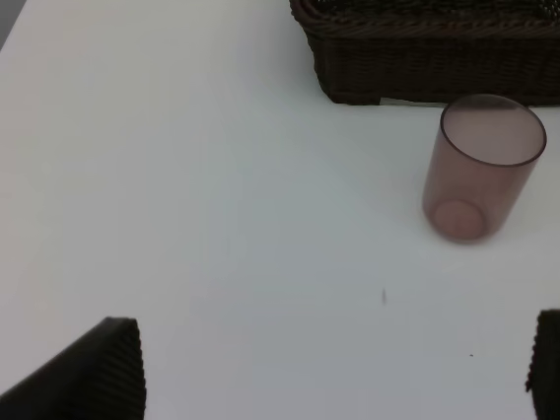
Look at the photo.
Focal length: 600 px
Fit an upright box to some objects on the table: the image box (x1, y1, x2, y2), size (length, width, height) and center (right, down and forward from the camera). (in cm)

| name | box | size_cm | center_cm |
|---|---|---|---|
| pink translucent cup | [423, 95, 547, 243] | [6.6, 6.4, 9.2] | [13.9, -2.3, 41.9] |

